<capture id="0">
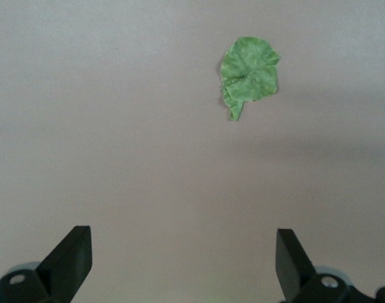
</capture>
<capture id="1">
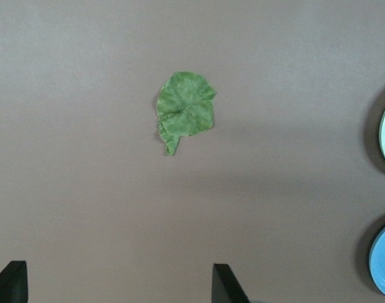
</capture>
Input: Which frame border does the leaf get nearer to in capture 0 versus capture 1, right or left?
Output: Right.
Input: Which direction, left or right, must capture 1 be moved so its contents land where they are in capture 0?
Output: Right.
